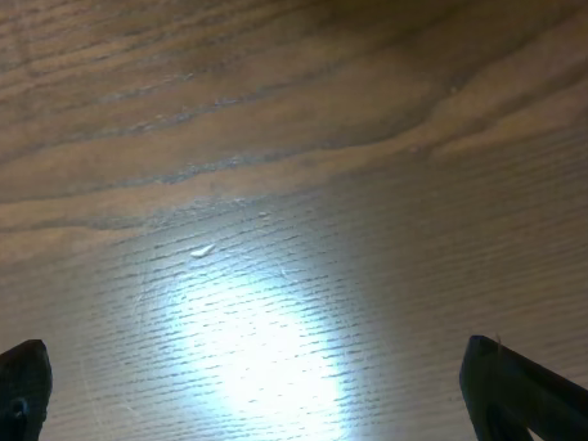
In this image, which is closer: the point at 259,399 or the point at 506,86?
the point at 506,86
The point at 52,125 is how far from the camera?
18.9 centimetres
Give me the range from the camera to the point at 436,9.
18.7 centimetres
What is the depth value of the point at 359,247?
21.4 centimetres
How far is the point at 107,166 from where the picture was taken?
19.6 centimetres
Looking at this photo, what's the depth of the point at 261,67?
18.9 centimetres
